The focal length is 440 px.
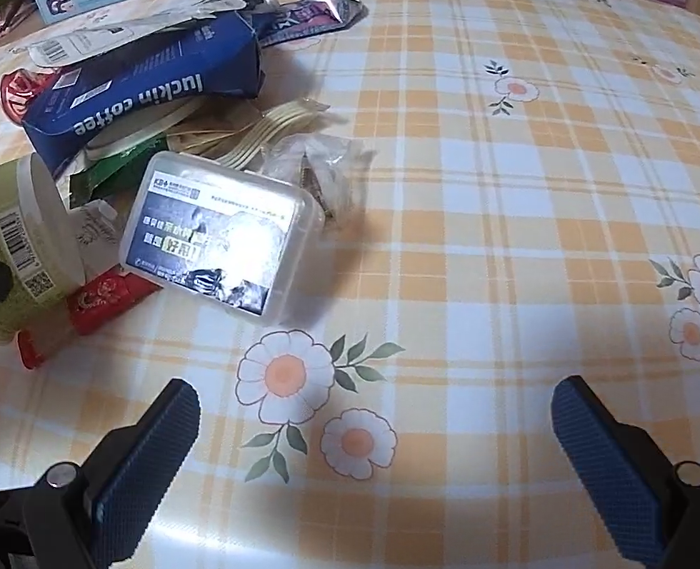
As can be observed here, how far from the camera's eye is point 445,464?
14.5 cm

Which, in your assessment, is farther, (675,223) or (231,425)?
(675,223)

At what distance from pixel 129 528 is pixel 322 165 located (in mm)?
189

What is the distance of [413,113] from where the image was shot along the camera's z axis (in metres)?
0.247

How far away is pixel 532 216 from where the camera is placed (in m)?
0.199

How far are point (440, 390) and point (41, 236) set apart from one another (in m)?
0.172

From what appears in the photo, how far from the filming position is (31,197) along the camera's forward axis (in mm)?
146

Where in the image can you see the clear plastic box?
[223, 240]

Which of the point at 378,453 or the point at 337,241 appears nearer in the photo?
the point at 378,453

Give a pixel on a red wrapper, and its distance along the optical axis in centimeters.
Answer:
(91, 311), 18.1 centimeters

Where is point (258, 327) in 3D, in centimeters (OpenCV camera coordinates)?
(-3.8, 1.8, 18.1)

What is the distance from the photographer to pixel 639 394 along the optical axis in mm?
147

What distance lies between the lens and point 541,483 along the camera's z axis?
0.136 metres

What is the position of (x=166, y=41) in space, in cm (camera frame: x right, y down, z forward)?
(-12.8, -16.2, 24.8)

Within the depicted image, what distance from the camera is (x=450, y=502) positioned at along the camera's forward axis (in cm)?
13.7

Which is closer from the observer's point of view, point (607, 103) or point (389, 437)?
point (389, 437)

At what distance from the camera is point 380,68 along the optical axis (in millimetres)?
280

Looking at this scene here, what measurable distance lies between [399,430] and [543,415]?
0.055 m

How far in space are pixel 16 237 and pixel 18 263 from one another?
0.42 inches
